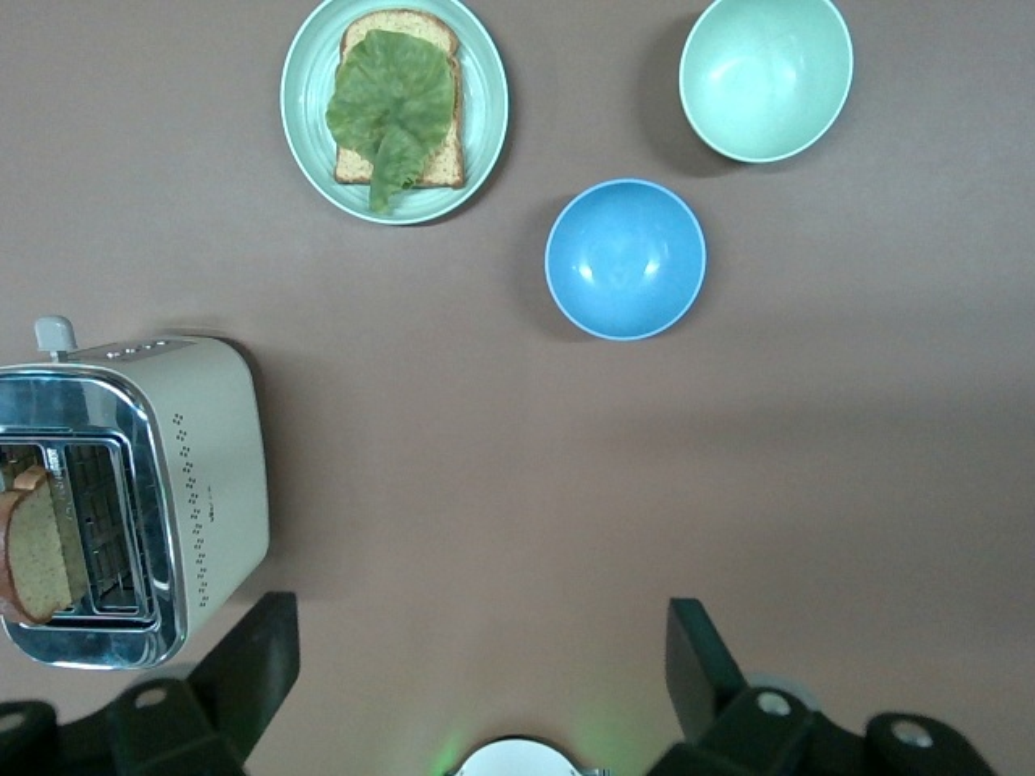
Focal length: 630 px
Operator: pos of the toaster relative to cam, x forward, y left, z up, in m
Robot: (0.455, 0.275, -0.030)
